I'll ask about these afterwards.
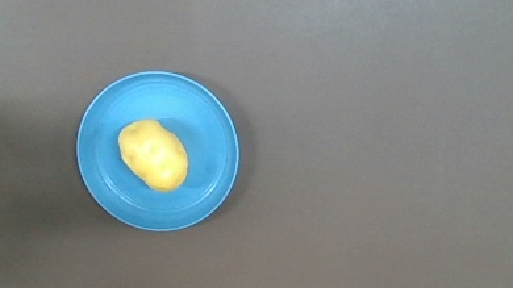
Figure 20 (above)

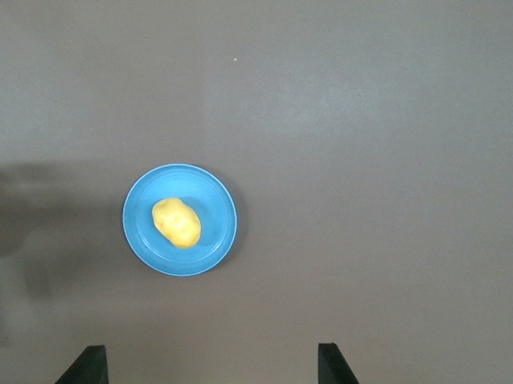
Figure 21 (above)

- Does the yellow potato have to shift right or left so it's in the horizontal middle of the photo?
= right
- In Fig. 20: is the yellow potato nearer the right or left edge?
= left
